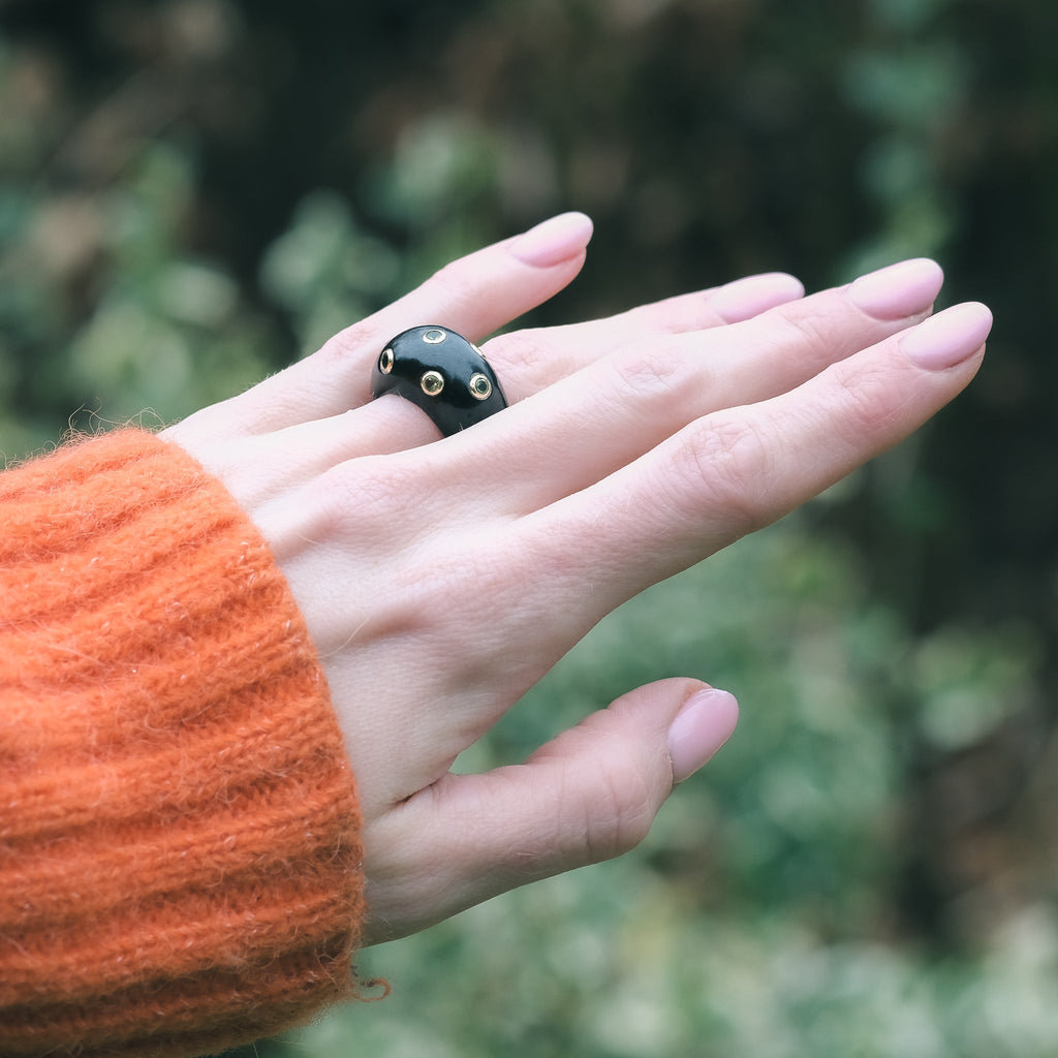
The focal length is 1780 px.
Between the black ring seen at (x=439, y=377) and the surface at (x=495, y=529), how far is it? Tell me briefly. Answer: Approximately 0.031 metres.
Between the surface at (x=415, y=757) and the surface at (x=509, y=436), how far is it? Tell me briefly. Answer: Approximately 0.053 metres.
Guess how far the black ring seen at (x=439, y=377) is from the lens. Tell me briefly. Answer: About 0.290 metres from the camera.
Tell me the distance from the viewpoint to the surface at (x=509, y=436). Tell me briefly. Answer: Looks like 0.281 metres.
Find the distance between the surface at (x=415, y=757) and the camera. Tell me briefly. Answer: 0.264 metres from the camera.
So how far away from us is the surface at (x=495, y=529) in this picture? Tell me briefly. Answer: Estimated at 0.275 metres.
